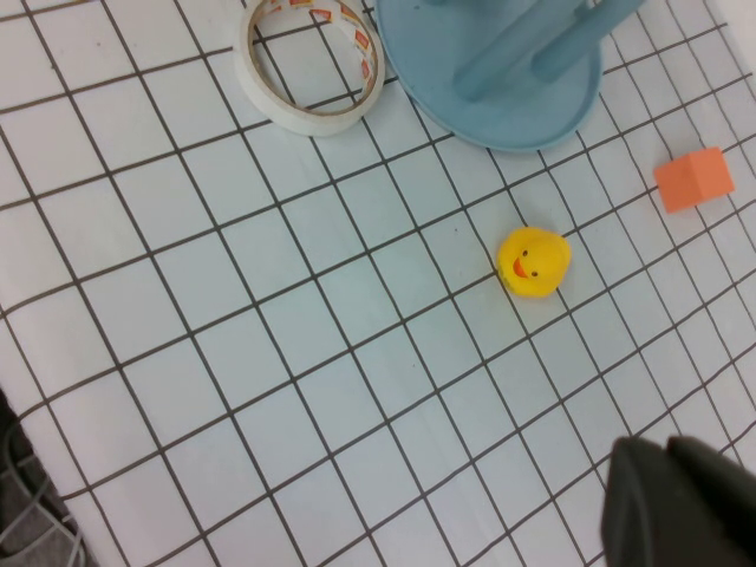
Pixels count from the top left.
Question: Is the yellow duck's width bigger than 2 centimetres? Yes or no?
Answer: Yes.

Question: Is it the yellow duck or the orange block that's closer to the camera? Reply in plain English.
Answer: Weighing the yellow duck against the orange block for camera distance, the nearer is the yellow duck.

